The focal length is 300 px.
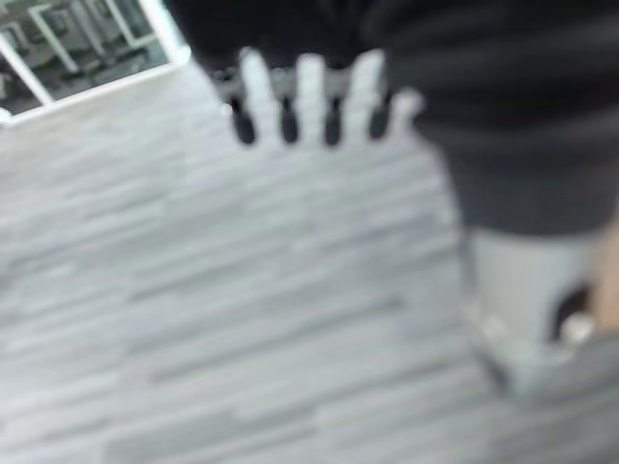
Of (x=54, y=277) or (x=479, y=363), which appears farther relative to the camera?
(x=54, y=277)

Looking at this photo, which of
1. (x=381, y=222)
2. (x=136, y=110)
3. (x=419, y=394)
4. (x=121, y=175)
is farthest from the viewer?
(x=136, y=110)

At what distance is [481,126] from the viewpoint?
0.106 metres

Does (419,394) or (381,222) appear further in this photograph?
(381,222)

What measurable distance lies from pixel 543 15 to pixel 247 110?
0.145m

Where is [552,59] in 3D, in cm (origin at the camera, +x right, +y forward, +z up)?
(6.8, 8.7, 5.5)

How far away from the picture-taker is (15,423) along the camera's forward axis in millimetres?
518

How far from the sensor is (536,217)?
0.126 meters

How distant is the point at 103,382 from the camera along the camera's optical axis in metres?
0.537

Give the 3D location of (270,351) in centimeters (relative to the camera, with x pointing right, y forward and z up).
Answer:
(-7.6, 50.1, -16.8)

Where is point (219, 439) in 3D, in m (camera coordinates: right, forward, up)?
(-0.137, 0.431, -0.269)

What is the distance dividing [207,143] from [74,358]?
74.3 centimetres

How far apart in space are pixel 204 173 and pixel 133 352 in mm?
558

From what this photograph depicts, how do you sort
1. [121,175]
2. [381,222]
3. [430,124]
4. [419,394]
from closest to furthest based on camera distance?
[430,124] < [419,394] < [381,222] < [121,175]

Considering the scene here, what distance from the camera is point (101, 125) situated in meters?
1.377

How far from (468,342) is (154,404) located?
0.495 m

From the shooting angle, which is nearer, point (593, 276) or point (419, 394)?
point (593, 276)

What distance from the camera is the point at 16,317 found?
2.280 feet

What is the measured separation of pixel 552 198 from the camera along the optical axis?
11.8 centimetres

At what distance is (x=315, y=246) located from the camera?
2.080 feet

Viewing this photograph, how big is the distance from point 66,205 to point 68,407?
0.722 metres

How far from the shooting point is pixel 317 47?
5.36 inches

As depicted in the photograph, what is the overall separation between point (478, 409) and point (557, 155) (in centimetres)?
38.1
